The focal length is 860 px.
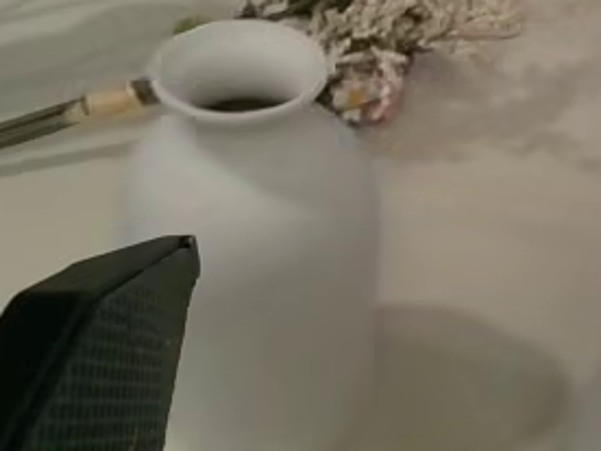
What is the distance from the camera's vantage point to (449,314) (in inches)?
13.29

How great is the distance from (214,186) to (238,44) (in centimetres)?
4.3

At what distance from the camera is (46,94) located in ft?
1.48

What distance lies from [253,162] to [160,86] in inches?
1.18

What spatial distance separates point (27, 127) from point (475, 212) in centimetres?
20.5

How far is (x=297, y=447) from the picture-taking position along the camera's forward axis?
0.28m

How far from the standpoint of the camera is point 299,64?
236 millimetres

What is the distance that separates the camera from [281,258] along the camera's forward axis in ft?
0.75

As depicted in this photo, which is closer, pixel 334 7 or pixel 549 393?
pixel 549 393

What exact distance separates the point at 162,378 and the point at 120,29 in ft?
1.43

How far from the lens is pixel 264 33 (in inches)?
9.48

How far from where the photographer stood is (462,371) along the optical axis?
1.038 feet

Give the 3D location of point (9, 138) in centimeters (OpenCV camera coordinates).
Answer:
(-12.9, -4.0, 40.8)

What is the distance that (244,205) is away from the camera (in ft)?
0.74

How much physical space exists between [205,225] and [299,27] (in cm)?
19.2

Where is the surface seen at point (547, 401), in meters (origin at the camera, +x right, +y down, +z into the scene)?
(0.089, 0.064, 0.305)

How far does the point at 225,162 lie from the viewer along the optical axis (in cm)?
22.5

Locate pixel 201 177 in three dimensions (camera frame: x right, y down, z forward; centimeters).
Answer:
(-2.5, -1.3, 22.8)

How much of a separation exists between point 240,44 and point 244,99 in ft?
0.05
